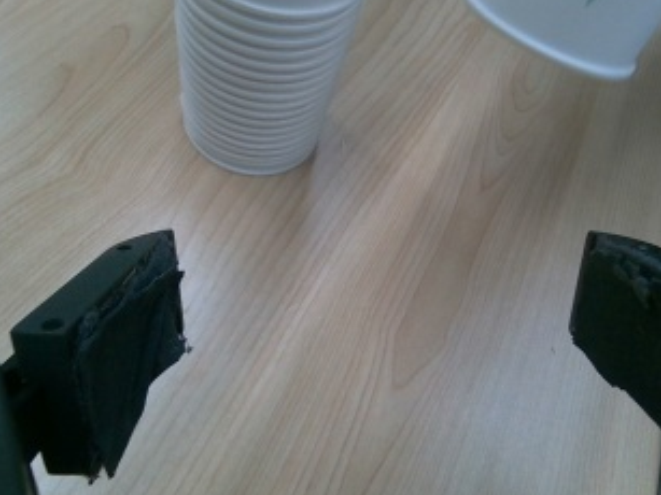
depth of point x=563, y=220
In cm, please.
approx. 27.1 centimetres

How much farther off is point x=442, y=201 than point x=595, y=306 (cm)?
approx. 17.5 centimetres

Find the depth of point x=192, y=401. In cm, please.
approx. 18.4 centimetres

